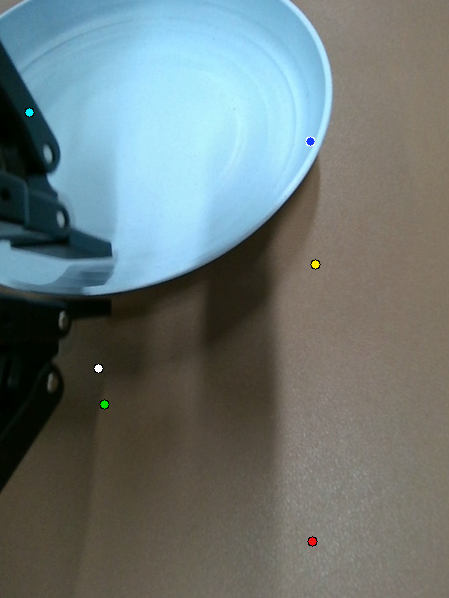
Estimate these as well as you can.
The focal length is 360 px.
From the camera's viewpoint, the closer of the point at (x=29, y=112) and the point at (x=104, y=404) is the point at (x=29, y=112).
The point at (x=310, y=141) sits 16 cm from the camera.
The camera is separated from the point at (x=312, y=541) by 13 cm.
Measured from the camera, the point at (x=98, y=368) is 16 cm away.
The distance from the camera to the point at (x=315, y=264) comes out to 16 cm.
